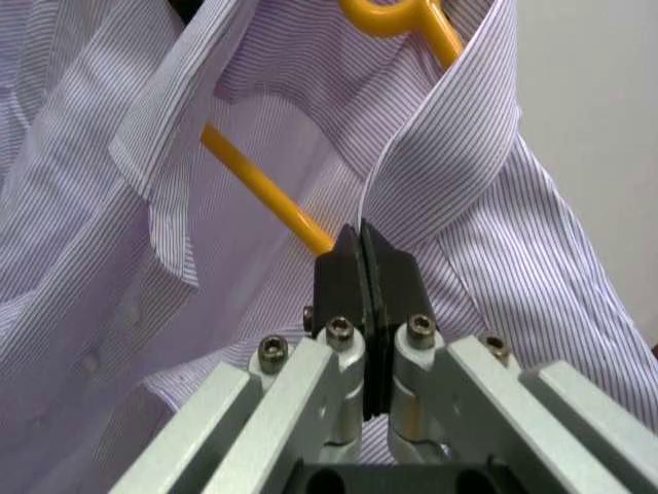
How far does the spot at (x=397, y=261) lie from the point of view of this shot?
The depth is 4.5 inches.

